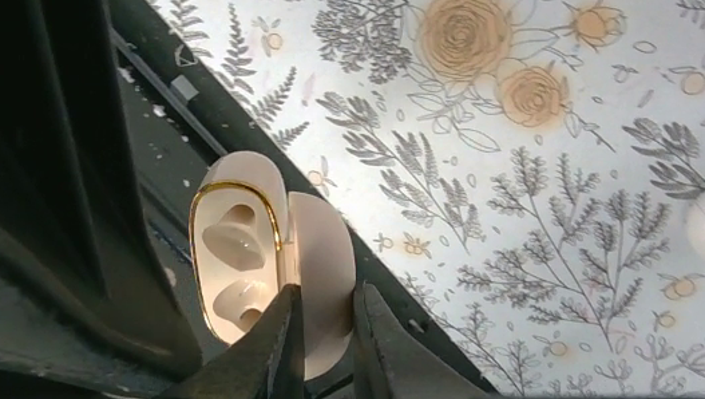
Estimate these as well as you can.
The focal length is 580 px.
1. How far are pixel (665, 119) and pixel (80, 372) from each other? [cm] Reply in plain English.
Measured point to point, pixel (665, 119) and pixel (80, 372) are 26 centimetres apart.
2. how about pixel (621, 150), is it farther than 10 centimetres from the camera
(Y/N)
Y
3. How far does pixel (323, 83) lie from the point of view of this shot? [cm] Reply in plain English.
Looking through the camera, pixel (323, 83) is about 29 centimetres away.
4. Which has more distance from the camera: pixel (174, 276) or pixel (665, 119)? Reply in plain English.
As for pixel (665, 119) and pixel (174, 276), the farther away is pixel (174, 276).
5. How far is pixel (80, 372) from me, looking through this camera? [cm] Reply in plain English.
The distance from the camera to pixel (80, 372) comes out to 8 centimetres.
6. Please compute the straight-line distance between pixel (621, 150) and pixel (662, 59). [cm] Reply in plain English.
Taking depth into account, pixel (621, 150) and pixel (662, 59) are 4 centimetres apart.
